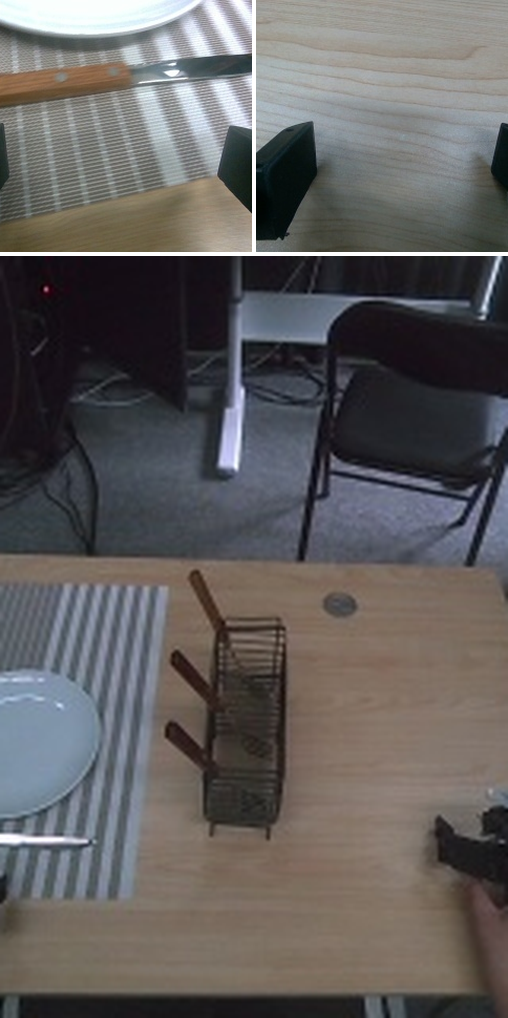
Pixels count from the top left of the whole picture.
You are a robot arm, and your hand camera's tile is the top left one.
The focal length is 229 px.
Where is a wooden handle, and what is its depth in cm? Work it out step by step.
Location: (27, 87)
Edges: (29, 71), (33, 102)
Size in the image = √((33 - 29)² + (102 - 71)²) = 31 px
Physical size ≈ 1.5 cm
Distance = focal length · physical size / size in the image = 229 · 1.5 / 31 = 11.1 cm
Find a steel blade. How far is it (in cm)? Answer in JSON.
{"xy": [205, 66], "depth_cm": 13.3}
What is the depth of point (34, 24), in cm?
12.0
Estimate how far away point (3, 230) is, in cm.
9.6
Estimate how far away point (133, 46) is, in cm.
14.0
